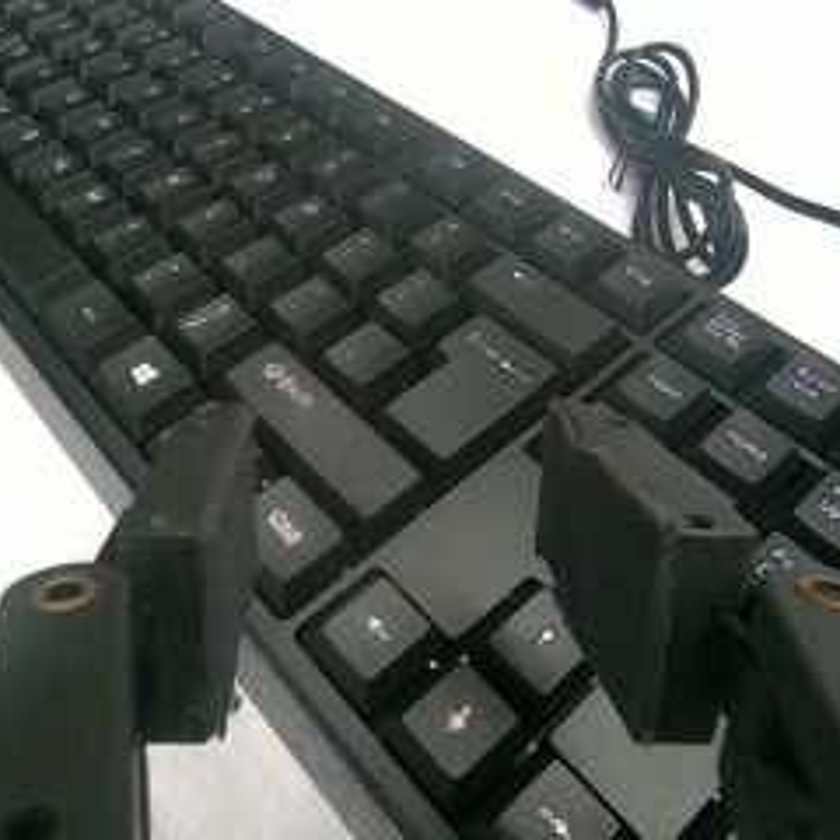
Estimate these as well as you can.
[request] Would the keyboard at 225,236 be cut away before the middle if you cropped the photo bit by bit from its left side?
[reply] Yes.
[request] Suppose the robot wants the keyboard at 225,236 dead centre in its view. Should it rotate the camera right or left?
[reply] Left.
